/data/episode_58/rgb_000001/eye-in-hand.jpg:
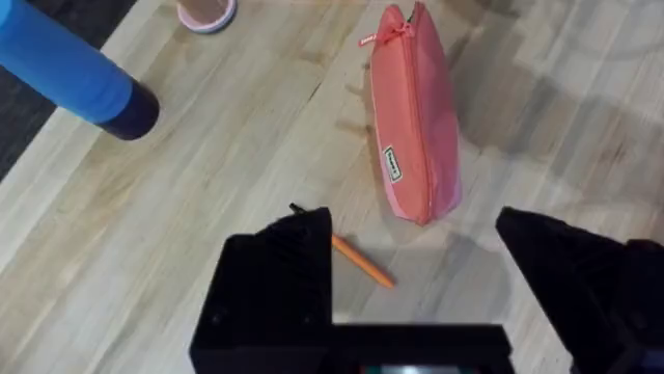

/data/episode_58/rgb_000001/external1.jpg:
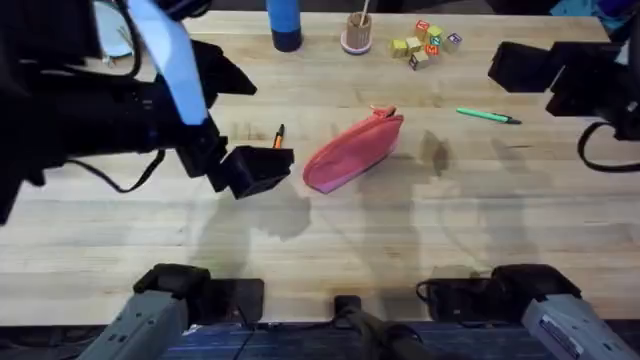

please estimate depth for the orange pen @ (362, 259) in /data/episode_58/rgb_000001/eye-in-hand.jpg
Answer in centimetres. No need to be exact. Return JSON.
{"answer_cm": 41}
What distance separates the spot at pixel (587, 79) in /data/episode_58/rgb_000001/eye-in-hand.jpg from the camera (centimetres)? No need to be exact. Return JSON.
{"answer_cm": 43}
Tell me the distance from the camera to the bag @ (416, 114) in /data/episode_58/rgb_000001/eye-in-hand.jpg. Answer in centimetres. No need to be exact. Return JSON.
{"answer_cm": 35}
